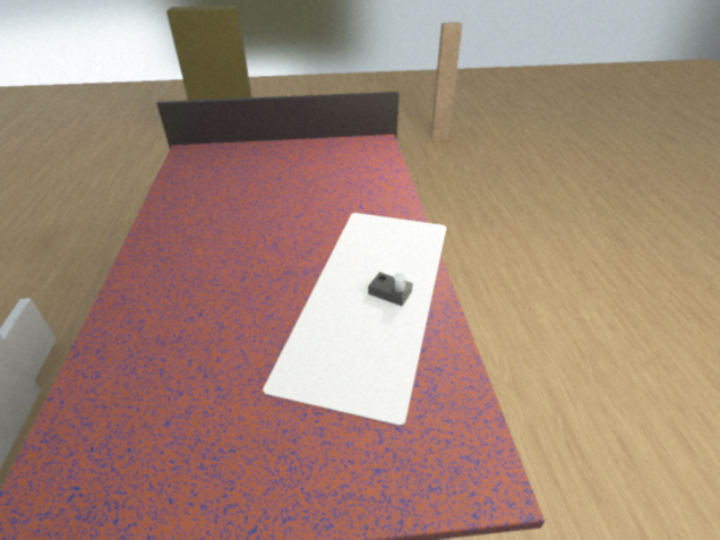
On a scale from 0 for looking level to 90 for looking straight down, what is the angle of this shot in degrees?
40°
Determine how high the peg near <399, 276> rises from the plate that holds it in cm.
3 centimetres
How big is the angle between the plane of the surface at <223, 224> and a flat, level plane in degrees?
0°
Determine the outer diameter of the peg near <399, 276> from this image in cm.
3 centimetres
